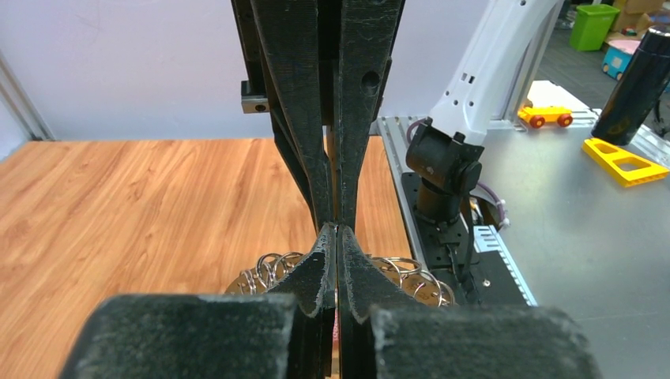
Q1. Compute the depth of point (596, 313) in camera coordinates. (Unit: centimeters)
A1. 39.8 cm.

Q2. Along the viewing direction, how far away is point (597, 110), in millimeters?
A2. 797 mm.

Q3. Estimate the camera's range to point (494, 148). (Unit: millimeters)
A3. 666 mm.

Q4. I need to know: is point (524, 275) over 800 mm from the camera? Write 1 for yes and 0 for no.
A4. 0

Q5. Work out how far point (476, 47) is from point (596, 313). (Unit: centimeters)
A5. 34.0 cm.

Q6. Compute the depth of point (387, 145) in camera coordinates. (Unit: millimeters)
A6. 673 mm.

